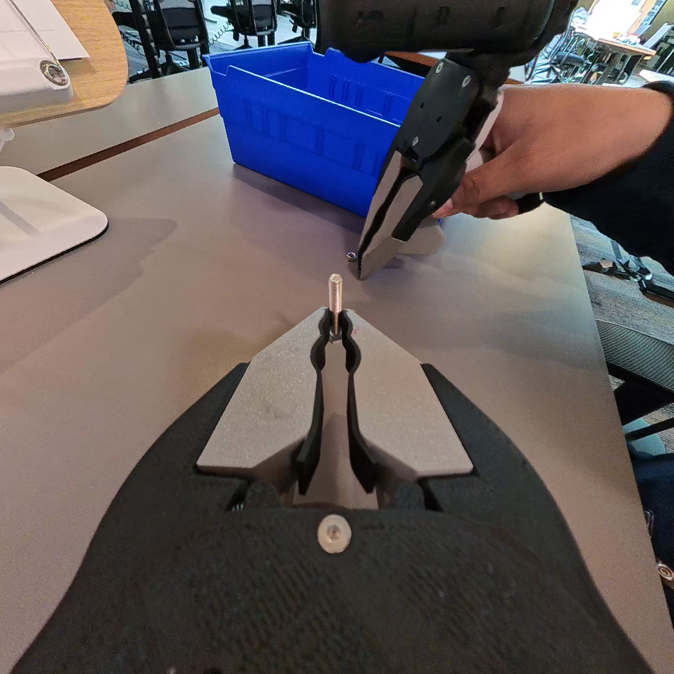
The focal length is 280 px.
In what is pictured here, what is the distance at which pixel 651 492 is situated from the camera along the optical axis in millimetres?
262

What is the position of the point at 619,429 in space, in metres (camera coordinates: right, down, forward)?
(0.219, 0.072, 0.219)

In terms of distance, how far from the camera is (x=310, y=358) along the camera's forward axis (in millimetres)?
98

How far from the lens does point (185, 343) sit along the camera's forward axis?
0.21 meters

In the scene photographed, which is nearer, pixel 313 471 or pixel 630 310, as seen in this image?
pixel 313 471

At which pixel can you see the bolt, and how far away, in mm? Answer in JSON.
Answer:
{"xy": [335, 291], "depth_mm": 130}

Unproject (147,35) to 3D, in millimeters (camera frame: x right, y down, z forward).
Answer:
(-400, -635, 596)

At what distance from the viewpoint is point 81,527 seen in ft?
0.46

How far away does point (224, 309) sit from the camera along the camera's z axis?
0.765ft

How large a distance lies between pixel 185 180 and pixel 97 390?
0.900 feet

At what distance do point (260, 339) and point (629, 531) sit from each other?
27.3 centimetres

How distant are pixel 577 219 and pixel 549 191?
107.96 inches

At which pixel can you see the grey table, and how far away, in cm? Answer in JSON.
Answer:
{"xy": [182, 277], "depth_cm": 24.7}

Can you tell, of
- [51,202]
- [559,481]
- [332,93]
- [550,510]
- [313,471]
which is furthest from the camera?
[332,93]

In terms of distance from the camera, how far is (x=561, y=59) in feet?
14.68

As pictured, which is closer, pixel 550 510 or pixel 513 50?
pixel 550 510

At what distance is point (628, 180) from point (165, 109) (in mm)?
591

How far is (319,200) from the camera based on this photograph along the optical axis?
35.5 centimetres

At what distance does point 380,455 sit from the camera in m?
0.07
